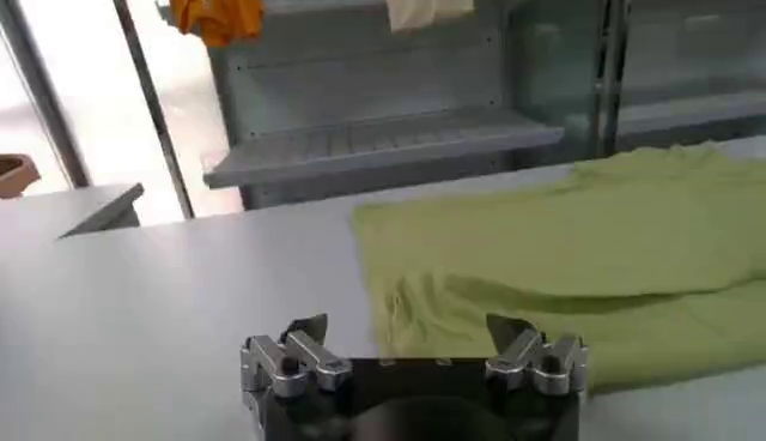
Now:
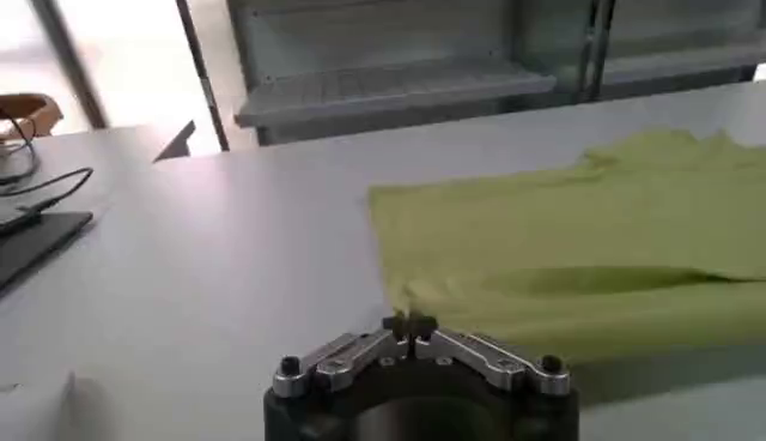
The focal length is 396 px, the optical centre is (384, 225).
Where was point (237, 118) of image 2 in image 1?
[209, 177]
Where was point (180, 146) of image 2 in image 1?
[116, 215]
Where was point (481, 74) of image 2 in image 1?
[481, 126]
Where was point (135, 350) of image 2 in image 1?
out of view
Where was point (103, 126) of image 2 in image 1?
[85, 184]
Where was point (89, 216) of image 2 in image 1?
out of view
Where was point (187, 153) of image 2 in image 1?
[132, 222]
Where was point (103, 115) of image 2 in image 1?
[86, 174]
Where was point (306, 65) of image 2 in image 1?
[294, 120]
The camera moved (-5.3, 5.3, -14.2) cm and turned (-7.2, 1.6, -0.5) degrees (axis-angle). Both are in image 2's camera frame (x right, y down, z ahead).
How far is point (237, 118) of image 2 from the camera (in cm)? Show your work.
Match in image 1: (209, 177)
Lens distortion: small
With the camera's turn undone = (209, 177) rotated by (7.2, -1.6, 0.5) degrees = (192, 123)
Disparity in x = 192 − 237 = -45 px
Pixels from centre = 192 − 384 = -192 px
Depth = (focal length × move right − pixels from centre × move ahead) ÷ disparity = (396 × (-5.3) − (-192) × (-14.2)) ÷ (-45) = (-2098.8 − 2726.4) ÷ (-45) = -4825.2 ÷ (-45) = 107.2 cm
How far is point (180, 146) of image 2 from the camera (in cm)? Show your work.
Match in image 1: (116, 215)
Lens distortion: small
With the camera's turn undone = (116, 215) rotated by (7.2, -1.6, 0.5) degrees = (97, 162)
Disparity in x = 97 − 180 = -83 px
Pixels from centre = 97 − 384 = -287 px
Depth = (focal length × move right − pixels from centre × move ahead) ÷ disparity = (396 × (-5.3) − (-287) × (-14.2)) ÷ (-83) = (-2098.8 − 4075.4) ÷ (-83) = -6174.2 ÷ (-83) = 74.4 cm
